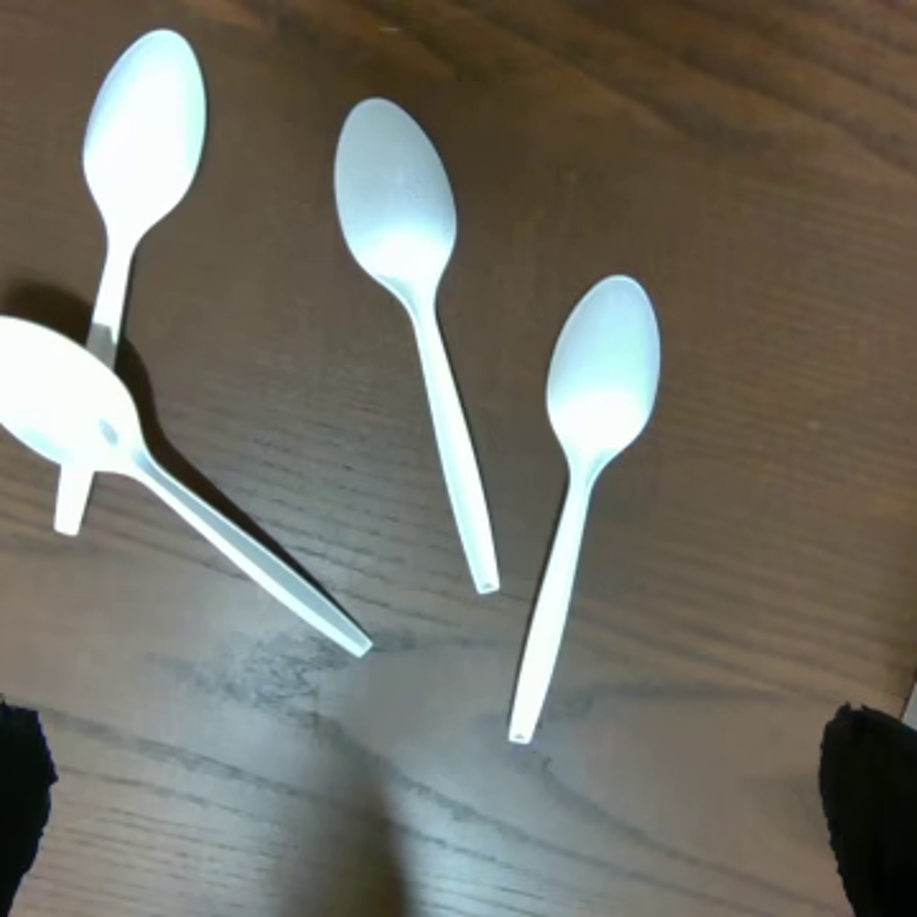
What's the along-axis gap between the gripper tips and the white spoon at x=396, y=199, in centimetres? Roughly 20.5 cm.
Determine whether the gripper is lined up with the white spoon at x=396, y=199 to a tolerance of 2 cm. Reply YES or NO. NO
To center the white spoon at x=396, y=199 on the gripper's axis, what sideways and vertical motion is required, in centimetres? 0.9 cm left / 3.0 cm up.
